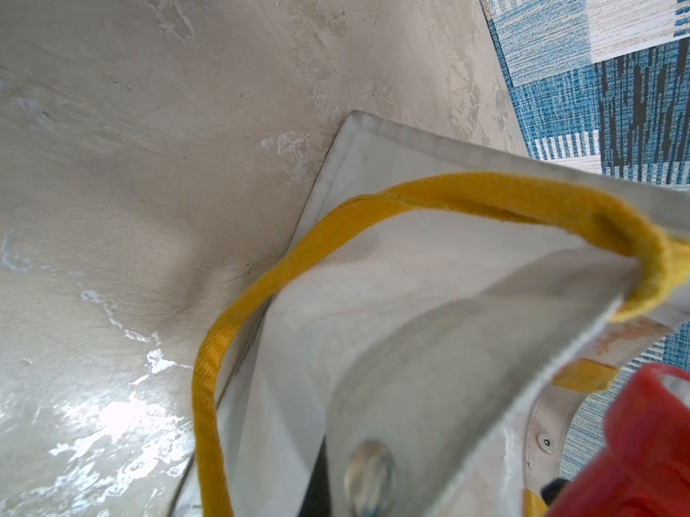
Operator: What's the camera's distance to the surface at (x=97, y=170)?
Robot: 14.9 cm
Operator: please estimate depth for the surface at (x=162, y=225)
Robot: 17.1 cm
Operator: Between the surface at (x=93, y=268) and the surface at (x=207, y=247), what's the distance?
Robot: 5.6 cm
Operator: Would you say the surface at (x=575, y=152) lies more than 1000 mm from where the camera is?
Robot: no
